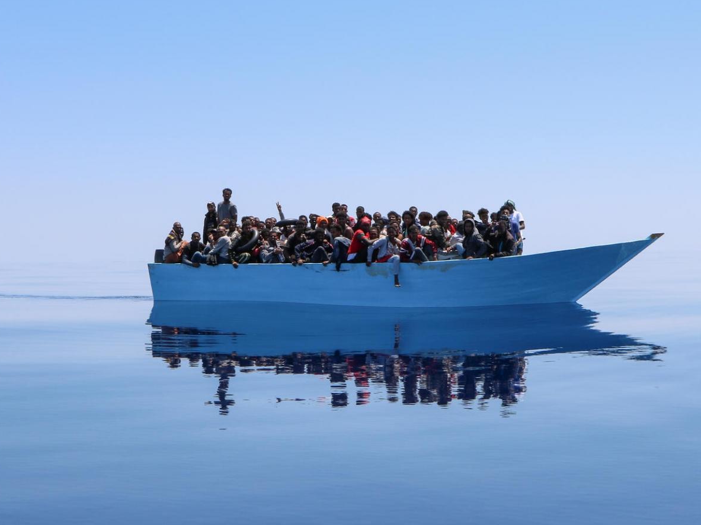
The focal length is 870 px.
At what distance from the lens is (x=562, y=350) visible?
65.9 feet

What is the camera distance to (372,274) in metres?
30.0

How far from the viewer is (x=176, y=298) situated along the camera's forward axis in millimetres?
37545

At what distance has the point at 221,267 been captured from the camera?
34.2m

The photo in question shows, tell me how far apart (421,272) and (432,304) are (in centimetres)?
143

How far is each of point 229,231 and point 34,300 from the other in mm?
17786

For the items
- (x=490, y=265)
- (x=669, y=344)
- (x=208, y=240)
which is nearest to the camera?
(x=669, y=344)

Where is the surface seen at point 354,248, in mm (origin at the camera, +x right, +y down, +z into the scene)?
(147, -476, 30397)

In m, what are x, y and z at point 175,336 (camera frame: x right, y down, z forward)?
(-5.08, 2.15, 25.66)

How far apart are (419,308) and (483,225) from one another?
3.63 meters

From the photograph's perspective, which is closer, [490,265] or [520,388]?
[520,388]

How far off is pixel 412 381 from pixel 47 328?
18027mm

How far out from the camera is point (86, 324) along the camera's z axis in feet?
103

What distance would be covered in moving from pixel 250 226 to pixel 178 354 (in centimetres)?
1297

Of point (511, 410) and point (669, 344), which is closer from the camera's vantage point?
point (511, 410)

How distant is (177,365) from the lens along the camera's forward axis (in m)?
19.0

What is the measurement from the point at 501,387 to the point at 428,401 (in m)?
1.84

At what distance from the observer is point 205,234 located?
3465 centimetres

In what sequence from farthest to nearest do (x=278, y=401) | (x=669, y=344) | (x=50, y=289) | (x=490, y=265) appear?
(x=50, y=289) > (x=490, y=265) > (x=669, y=344) > (x=278, y=401)

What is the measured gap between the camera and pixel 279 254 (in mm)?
33190

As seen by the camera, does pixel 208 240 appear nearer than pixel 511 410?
No

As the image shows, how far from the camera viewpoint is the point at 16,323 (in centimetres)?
3203

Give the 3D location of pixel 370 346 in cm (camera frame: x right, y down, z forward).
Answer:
(50, 208, 2157)
